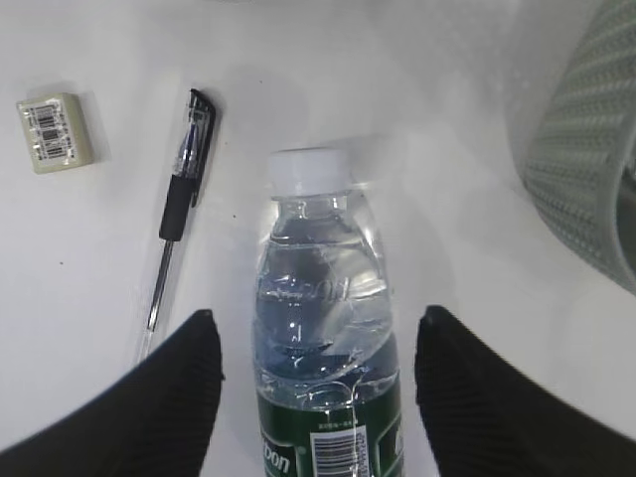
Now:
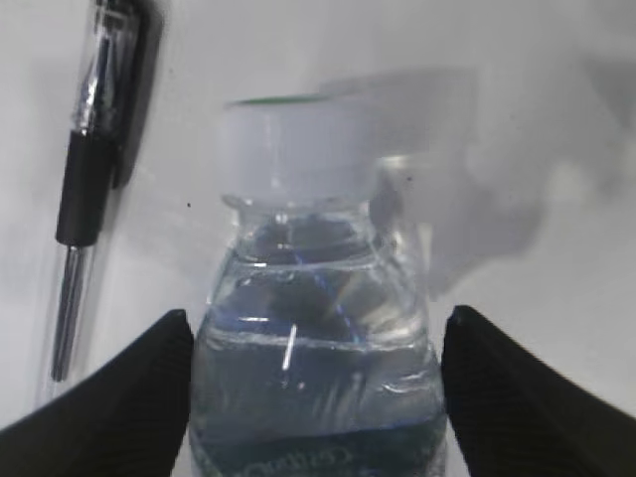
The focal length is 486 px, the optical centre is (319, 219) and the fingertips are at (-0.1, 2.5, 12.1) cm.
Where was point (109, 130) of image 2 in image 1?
[193, 173]
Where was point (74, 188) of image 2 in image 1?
[171, 206]
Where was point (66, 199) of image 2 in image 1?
[166, 213]
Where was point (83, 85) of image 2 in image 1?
[180, 149]
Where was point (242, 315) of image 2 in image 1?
[280, 276]
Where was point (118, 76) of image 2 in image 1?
[199, 144]
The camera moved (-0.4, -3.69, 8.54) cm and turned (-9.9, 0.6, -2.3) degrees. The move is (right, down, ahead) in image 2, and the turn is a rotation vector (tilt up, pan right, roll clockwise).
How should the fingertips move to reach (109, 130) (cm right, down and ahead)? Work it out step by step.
In image 1: (193, 173)
Lens distortion: small
Without the rotation = (193, 173) rotated by (9.9, -0.6, 2.3) degrees = (187, 80)
Shift in x = 187 − 109 = 78 px
Pixels from centre = 187 − 319 = -132 px
Depth = (focal length × move right − pixels from centre × move ahead) ÷ shift = (486 × (-0.4) − (-132) × 8.54) ÷ 78 = (-194.4 − (-1127.28)) ÷ 78 = 932.88 ÷ 78 = 12.0 cm
Right of the camera = (x − centre x) × depth ÷ focal length = (109 − 319) × 12.0 ÷ 486 = -5.2 cm
Down from the camera = (y − centre y) × depth ÷ focal length = (130 − 219) × 12.0 ÷ 486 = -2.2 cm
Offset = (right, down, depth) − fingertips = (-5.2, -2.2, 12.0) − (-0.1, 2.5, 12.1) = (-5.1, -4.7, -0.1) cm
Between the fingers? no
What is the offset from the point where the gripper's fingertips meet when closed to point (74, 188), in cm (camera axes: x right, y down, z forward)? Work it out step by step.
In image 1: (171, 206)
Lens distortion: small
Without the rotation = (171, 206) rotated by (9.9, -0.6, 2.3) degrees = (165, 114)
Shift in x = 165 − 74 = 91 px
Pixels from centre = 165 − 319 = -154 px
Depth = (focal length × move right − pixels from centre × move ahead) ÷ shift = (486 × (-0.4) − (-154) × 8.54) ÷ 91 = (-194.4 − (-1315.16)) ÷ 91 = 1120.76 ÷ 91 = 12.3 cm
Right of the camera = (x − centre x) × depth ÷ focal length = (74 − 319) × 12.3 ÷ 486 = -6.2 cm
Down from the camera = (y − centre y) × depth ÷ focal length = (188 − 219) × 12.3 ÷ 486 = -0.8 cm
Offset = (right, down, depth) − fingertips = (-6.2, -0.8, 12.3) − (-0.1, 2.5, 12.1) = (-6.1, -3.3, 0.2) cm
Between the fingers? no
